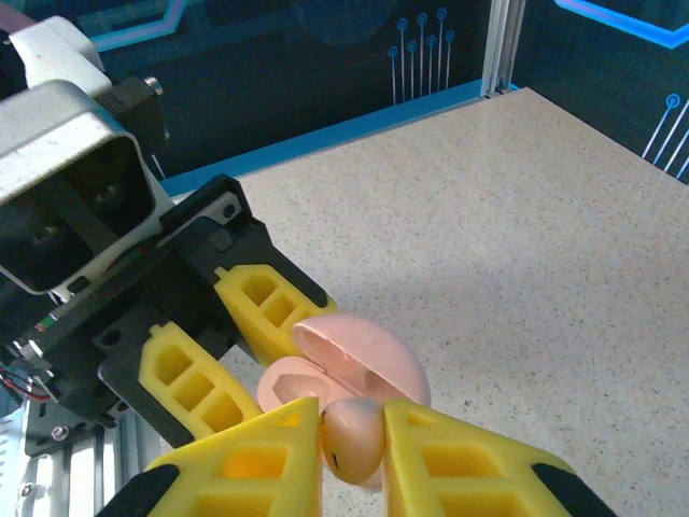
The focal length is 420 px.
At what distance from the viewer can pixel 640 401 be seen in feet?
1.24

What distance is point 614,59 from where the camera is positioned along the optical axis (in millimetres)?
592

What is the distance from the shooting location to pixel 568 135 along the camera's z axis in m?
0.65

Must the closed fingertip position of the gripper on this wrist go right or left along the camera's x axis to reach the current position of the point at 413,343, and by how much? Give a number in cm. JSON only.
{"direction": "right", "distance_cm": 6.9}

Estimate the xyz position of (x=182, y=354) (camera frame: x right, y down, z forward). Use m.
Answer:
(-0.051, 0.029, 0.132)

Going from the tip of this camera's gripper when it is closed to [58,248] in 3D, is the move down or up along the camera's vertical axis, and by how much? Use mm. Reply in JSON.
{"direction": "up", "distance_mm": 38}

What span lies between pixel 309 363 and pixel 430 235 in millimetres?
435

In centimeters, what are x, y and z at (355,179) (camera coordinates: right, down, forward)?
(1.5, -12.5, 63.3)

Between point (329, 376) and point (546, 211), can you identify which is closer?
point (329, 376)

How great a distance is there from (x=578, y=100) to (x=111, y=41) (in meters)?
0.69

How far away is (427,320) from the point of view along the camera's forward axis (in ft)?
1.50

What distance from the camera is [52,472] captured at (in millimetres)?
389

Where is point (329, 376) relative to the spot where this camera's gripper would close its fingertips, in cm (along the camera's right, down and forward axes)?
(-0.6, -0.1, 3.3)

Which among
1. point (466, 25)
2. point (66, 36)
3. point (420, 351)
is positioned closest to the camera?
point (66, 36)

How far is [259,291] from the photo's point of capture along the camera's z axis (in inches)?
5.88

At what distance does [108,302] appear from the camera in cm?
13.8

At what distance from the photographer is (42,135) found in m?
0.09

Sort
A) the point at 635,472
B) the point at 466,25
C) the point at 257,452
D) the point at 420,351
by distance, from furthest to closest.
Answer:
the point at 466,25, the point at 420,351, the point at 635,472, the point at 257,452

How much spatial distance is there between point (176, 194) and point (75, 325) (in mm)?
595

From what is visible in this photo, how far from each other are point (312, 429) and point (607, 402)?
0.40 metres

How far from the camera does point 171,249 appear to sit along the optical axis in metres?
0.15

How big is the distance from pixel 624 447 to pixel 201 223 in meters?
0.39

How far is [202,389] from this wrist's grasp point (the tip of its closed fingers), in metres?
0.06

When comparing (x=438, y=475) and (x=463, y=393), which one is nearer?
(x=438, y=475)

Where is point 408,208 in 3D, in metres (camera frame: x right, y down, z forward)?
(0.086, -0.075, 0.579)

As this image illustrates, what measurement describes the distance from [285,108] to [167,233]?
60.1cm

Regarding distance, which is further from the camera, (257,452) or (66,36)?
(66,36)
